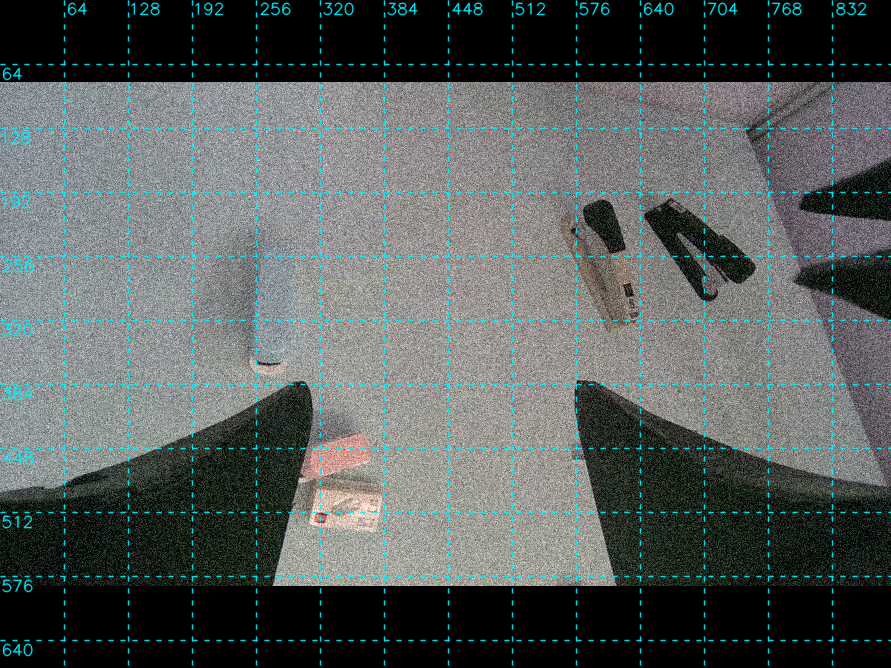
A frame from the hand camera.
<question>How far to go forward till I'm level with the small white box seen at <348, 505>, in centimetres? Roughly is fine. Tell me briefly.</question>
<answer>Looks like 4 cm.</answer>
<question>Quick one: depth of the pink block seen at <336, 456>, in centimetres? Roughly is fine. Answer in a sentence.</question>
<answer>I'd estimate 34 cm.</answer>
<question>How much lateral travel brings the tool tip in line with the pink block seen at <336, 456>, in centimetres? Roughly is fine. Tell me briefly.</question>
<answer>About 8 cm left, I think.</answer>
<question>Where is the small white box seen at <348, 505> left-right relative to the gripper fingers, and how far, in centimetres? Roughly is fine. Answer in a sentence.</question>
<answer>It comes to 8 cm left.</answer>
